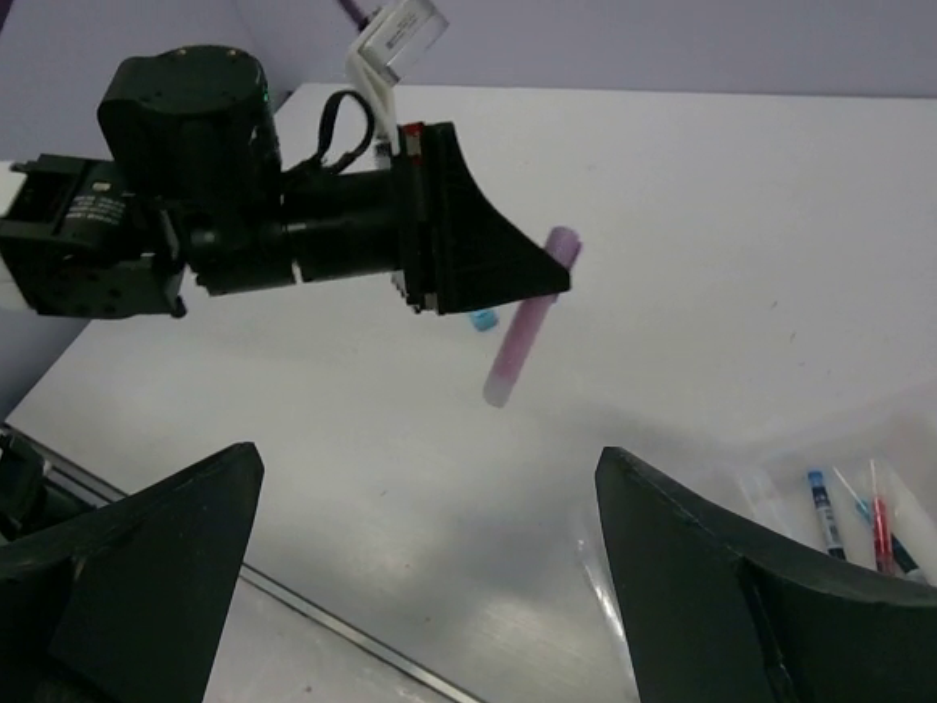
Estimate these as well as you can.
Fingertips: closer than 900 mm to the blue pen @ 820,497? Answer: yes
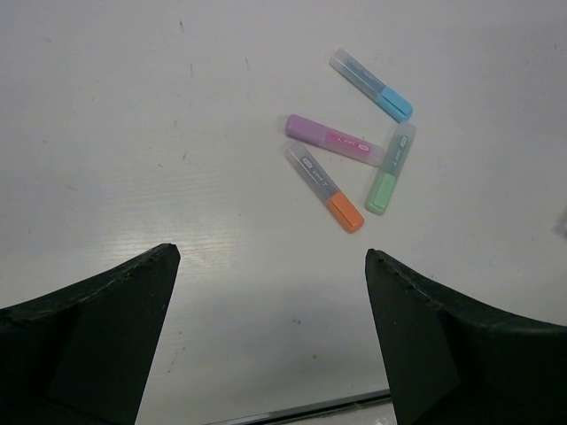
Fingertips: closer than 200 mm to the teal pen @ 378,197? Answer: no
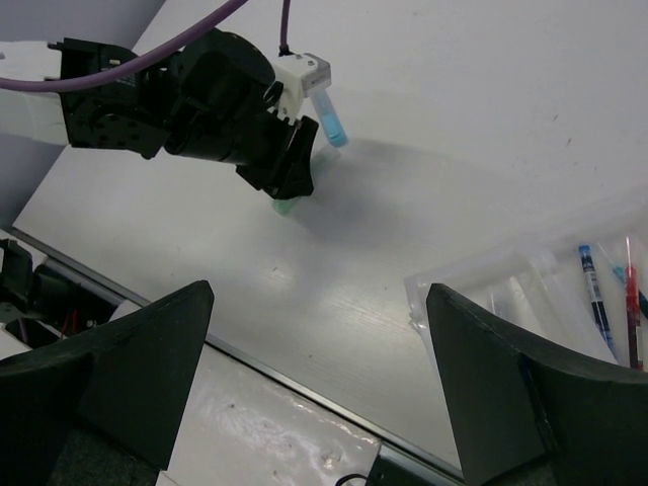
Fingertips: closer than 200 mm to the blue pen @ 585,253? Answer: no
